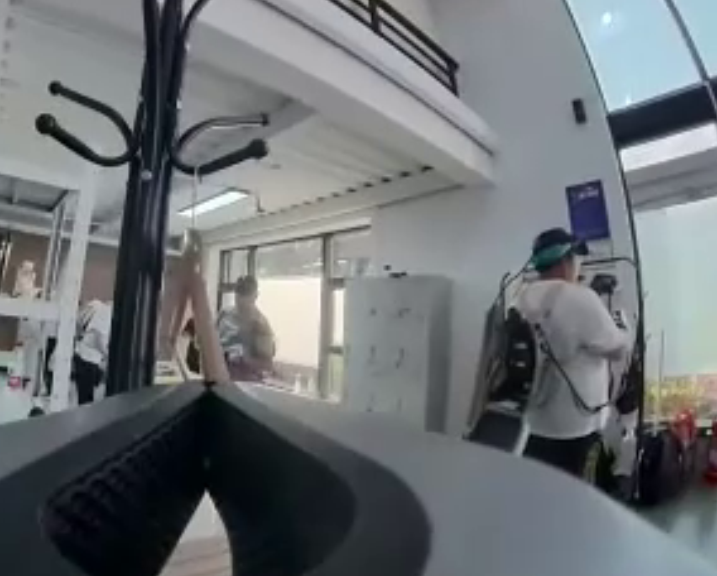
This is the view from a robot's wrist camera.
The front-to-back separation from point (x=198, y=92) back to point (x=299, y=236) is 8.8 ft.
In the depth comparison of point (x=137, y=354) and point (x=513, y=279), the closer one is point (x=137, y=354).
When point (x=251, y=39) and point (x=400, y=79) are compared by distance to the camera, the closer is point (x=251, y=39).
